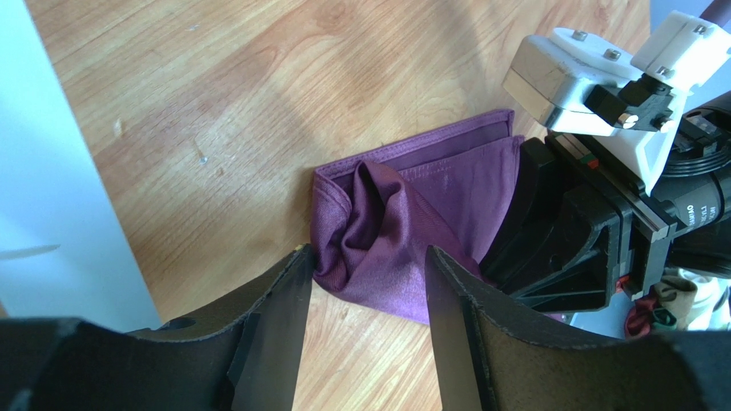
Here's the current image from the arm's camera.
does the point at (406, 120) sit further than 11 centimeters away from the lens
yes
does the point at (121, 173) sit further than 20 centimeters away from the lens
no
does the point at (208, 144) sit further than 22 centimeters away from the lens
no
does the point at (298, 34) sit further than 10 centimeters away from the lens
yes
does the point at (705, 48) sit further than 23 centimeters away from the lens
no
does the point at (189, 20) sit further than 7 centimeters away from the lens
yes
